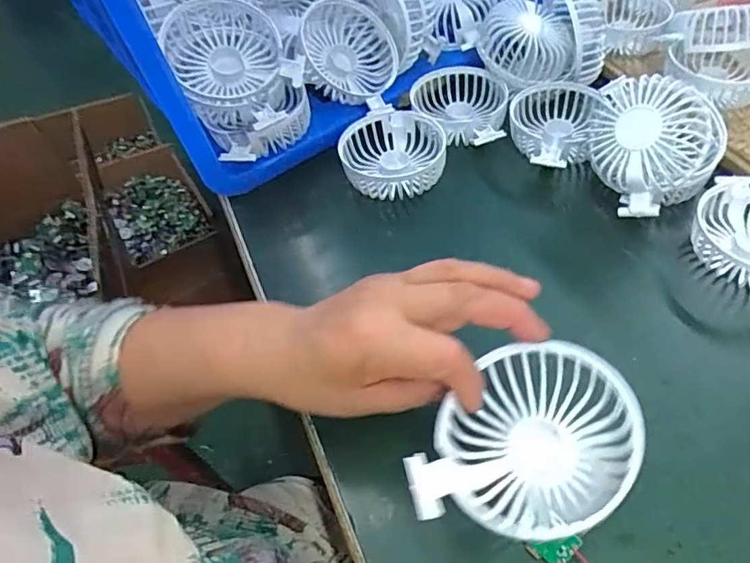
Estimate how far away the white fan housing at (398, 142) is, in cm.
46.8
